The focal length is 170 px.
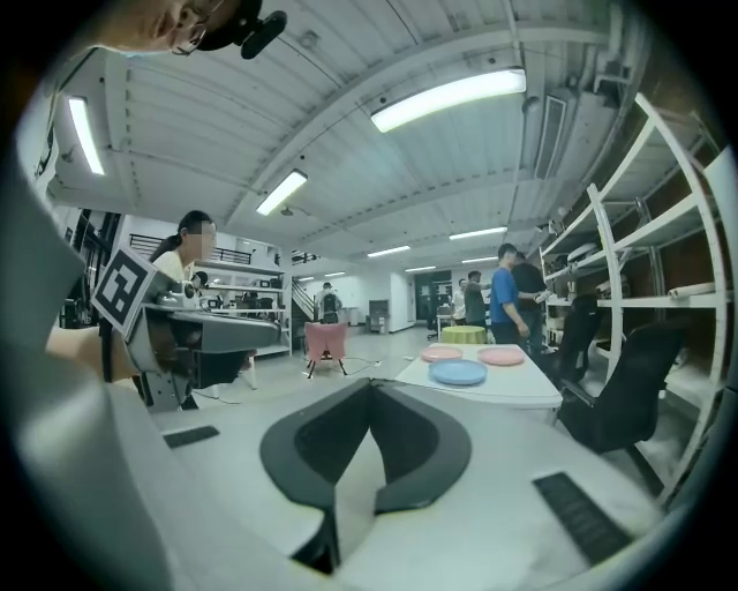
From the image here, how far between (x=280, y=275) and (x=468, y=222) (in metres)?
4.615

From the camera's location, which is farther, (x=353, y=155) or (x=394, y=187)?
(x=394, y=187)

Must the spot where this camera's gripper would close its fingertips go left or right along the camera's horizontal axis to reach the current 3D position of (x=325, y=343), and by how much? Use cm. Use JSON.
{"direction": "left", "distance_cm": 63.0}

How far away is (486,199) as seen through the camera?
8.502 ft

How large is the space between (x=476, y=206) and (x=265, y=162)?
358.0 cm

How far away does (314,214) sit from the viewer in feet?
10.760

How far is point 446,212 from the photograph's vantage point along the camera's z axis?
3229 mm

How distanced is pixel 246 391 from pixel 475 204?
4.779m

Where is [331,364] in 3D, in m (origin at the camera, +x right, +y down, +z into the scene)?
(-0.711, 1.365, 3.081)

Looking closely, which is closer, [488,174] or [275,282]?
[488,174]

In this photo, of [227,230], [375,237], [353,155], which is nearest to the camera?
[353,155]

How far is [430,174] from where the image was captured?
2.171 m

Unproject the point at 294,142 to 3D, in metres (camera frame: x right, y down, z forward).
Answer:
(-0.758, -1.506, 1.362)

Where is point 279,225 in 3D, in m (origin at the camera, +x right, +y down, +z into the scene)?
(-2.079, -1.520, 3.632)

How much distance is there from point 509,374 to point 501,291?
3.718ft

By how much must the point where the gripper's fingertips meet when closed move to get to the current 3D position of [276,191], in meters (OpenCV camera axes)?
(-1.184, -1.333, 1.781)

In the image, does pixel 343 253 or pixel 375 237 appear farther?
pixel 343 253

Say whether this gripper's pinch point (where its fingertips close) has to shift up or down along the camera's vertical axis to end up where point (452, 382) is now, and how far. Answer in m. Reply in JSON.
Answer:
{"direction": "down", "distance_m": 0.294}

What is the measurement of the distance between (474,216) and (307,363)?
4586 mm

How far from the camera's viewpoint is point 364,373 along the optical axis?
8.726 feet

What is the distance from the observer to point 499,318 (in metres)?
1.494

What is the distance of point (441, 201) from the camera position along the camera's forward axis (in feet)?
9.327

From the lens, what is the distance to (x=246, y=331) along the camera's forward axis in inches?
5.55

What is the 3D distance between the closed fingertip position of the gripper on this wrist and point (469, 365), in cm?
78.9

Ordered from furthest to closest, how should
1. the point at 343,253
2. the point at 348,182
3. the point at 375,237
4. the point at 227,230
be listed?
the point at 343,253 > the point at 375,237 > the point at 227,230 > the point at 348,182

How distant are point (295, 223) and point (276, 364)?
9.818ft

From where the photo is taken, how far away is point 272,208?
2261mm
